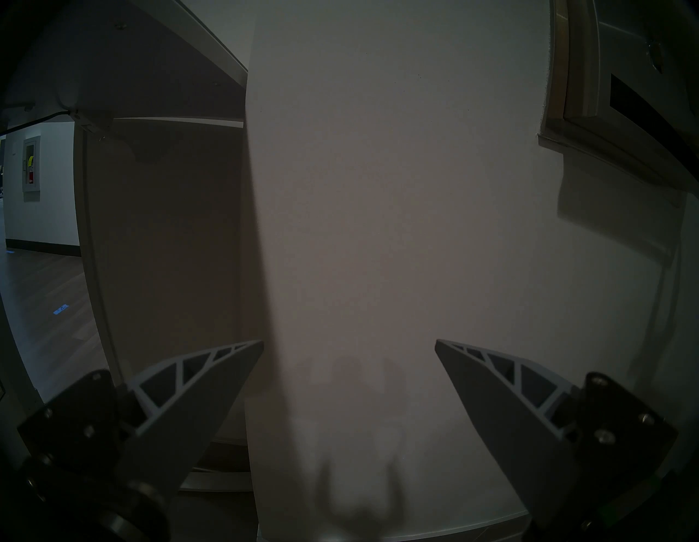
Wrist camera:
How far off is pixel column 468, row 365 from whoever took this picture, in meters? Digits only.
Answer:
0.089
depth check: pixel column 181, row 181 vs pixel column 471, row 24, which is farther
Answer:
pixel column 181, row 181
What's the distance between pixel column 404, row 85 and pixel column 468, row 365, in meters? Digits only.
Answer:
0.234
